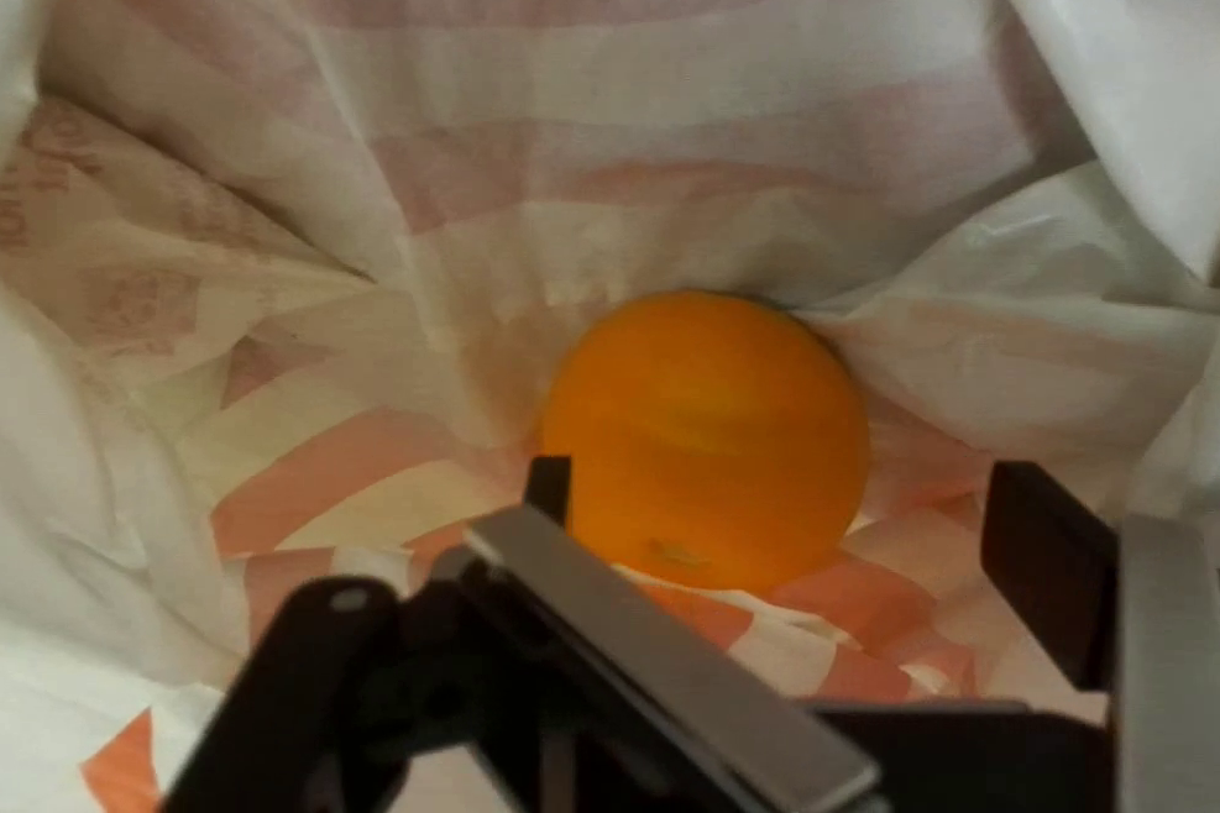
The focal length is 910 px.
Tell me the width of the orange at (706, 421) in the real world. Approximately 7.7 centimeters.
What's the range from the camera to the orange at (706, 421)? The camera is 20.1 centimeters from the orange at (706, 421).
